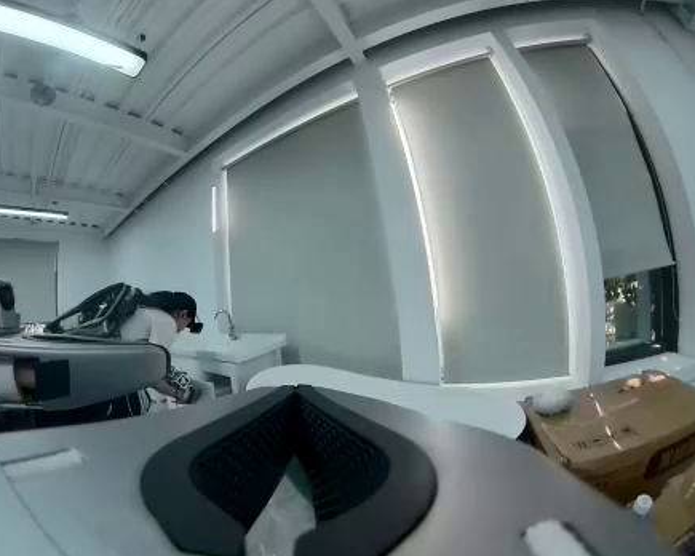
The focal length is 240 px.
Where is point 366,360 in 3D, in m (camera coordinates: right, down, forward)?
(0.133, 0.534, 1.558)

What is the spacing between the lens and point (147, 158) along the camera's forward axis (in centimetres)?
192.9

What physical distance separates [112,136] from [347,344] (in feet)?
9.31

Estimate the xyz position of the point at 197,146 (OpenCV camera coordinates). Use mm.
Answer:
(-1345, -1231, 1776)

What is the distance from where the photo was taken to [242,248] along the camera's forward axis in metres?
1.96

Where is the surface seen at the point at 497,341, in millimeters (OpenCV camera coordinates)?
(851, 353, 1285)

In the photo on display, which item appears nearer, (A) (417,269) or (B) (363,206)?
(A) (417,269)

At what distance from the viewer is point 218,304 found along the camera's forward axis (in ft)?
6.15

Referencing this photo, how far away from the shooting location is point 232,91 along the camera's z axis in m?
1.49

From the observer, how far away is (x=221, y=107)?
161.4 centimetres

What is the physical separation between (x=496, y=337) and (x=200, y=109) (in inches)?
107.85

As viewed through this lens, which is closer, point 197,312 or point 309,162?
point 309,162

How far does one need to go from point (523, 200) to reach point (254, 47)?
1934 millimetres

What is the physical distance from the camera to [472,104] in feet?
4.20

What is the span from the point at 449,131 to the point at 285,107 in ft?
3.98

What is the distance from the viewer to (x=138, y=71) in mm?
766

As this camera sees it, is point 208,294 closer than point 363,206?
No

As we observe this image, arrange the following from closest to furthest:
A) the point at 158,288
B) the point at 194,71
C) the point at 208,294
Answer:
the point at 194,71 < the point at 208,294 < the point at 158,288

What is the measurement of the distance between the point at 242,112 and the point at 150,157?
1361mm

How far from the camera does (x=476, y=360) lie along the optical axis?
4.341 feet

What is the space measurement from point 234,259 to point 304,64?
1.66 m

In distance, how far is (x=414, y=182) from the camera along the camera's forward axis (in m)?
1.36

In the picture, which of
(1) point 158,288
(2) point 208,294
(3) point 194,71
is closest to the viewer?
(3) point 194,71
